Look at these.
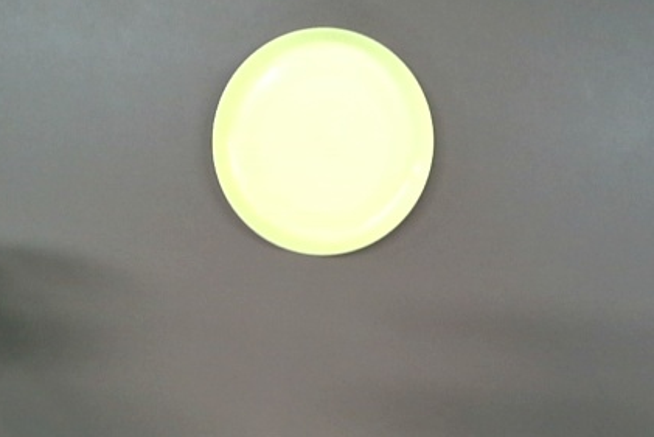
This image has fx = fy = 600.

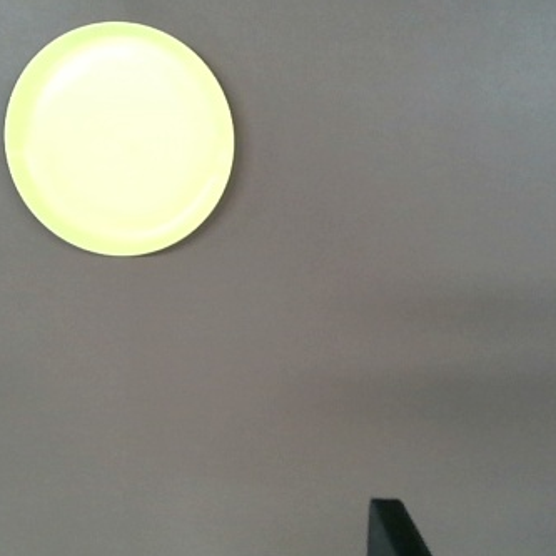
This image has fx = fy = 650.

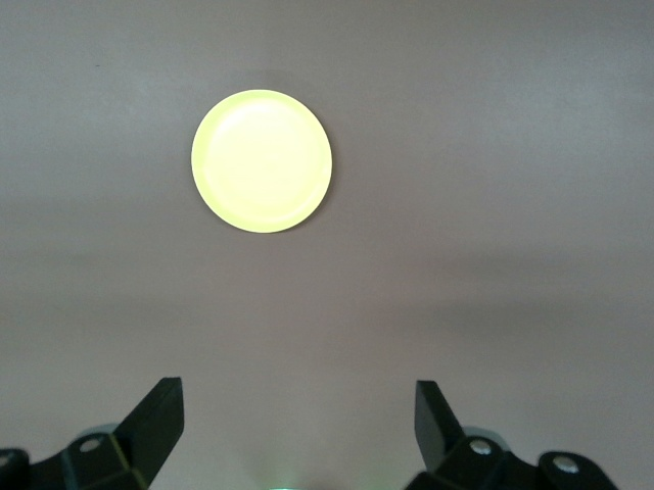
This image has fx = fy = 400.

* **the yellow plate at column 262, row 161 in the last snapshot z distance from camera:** 53.1 cm.
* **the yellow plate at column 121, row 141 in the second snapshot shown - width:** 18.7 cm.
